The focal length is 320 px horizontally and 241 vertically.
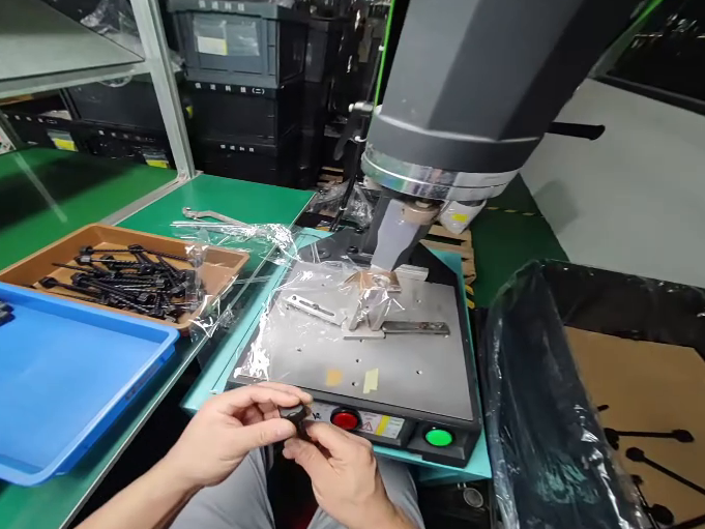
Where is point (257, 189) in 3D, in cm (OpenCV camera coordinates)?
(-34.7, -35.9, 115.3)

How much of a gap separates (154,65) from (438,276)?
0.938 metres

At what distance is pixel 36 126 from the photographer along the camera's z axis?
142.8cm

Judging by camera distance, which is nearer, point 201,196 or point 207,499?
point 207,499

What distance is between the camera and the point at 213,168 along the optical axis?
4.894 feet

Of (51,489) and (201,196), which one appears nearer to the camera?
(51,489)

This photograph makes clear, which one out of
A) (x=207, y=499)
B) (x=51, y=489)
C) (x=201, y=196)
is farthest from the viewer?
(x=201, y=196)

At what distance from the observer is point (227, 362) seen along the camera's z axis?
0.561m

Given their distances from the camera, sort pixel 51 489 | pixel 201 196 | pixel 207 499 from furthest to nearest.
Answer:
pixel 201 196, pixel 207 499, pixel 51 489

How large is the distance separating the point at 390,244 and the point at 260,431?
292mm

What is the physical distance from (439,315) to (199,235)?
54.4 cm

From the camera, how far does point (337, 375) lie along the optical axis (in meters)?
0.515

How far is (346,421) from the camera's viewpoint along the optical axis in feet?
1.577

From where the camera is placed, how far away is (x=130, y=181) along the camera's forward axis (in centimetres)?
134.0

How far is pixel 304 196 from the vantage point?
1.192 meters

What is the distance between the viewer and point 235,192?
1121 millimetres

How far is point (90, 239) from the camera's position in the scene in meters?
0.646

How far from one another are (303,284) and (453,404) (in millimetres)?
369

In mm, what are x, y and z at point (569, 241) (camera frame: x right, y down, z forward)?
(1518, -209, 2481)

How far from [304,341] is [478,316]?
1.897 ft

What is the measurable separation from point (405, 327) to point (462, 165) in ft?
1.380

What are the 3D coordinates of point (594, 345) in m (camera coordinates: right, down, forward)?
(0.551, 0.248, 0.804)
